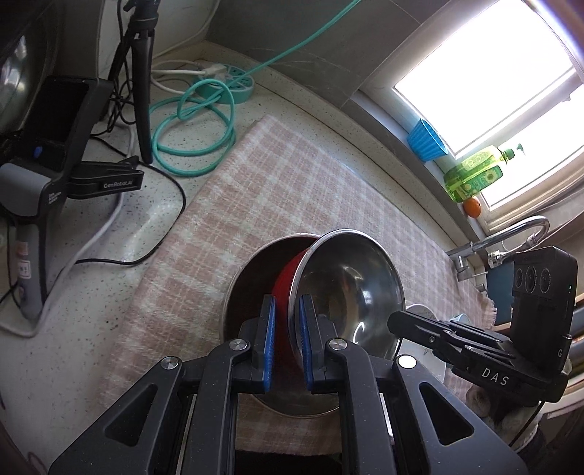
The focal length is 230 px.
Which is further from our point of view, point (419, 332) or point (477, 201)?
point (477, 201)

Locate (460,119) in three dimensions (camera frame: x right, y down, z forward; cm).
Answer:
(48.9, -35.0, 42.1)

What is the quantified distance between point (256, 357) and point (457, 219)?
71.3 centimetres

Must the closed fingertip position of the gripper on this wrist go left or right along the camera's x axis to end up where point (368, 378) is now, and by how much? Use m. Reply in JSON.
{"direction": "right", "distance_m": 0.026}

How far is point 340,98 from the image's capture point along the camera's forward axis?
395 millimetres

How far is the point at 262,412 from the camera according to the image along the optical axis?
0.174 metres

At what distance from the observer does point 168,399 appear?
4.8 cm

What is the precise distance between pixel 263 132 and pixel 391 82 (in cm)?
39.5

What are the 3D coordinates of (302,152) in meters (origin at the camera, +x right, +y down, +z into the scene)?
(0.022, -0.138, 0.323)

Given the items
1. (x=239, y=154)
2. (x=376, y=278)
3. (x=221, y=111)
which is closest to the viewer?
(x=376, y=278)

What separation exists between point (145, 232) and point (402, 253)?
0.382 metres

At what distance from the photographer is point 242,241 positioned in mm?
228

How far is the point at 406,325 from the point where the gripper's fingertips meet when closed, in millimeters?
94

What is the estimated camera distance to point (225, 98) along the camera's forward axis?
1.043 ft

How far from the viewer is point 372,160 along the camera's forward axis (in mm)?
486

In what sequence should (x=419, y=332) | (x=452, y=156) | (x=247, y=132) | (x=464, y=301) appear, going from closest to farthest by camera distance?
(x=419, y=332), (x=247, y=132), (x=464, y=301), (x=452, y=156)

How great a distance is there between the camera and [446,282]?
0.418 metres

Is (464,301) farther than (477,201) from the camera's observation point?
No

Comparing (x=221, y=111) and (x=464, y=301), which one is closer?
(x=221, y=111)

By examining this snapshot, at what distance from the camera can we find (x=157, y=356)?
15.0cm

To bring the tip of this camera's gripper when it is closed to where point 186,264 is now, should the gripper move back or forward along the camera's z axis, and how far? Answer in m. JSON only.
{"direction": "forward", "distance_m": 0.062}

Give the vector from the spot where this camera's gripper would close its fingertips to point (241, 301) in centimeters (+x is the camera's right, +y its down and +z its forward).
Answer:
(-2.9, 0.2, 0.5)

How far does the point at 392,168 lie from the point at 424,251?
21.7 cm

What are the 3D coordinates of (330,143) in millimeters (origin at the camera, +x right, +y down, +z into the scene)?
(87, -204, 427)

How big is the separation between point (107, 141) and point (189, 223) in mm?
193

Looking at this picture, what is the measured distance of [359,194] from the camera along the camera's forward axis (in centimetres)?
35.4

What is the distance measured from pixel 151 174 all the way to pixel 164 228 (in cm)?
7.6
